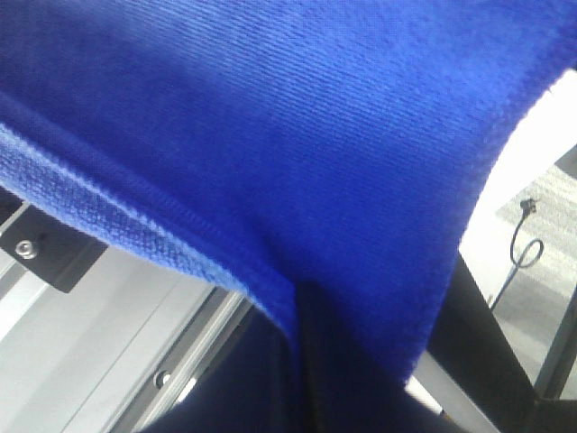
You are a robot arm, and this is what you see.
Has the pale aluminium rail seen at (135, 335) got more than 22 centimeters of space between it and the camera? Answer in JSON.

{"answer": true}

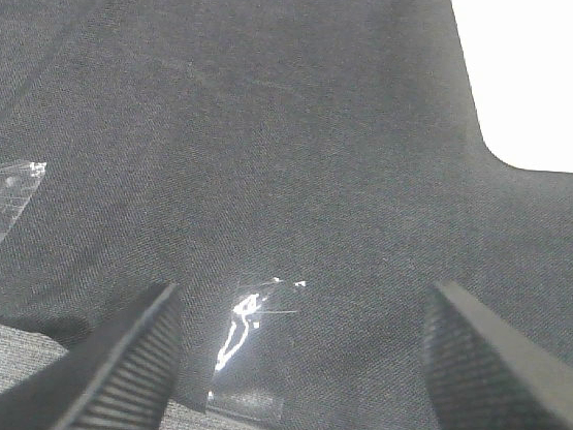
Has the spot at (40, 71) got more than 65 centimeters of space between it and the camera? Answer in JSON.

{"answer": false}

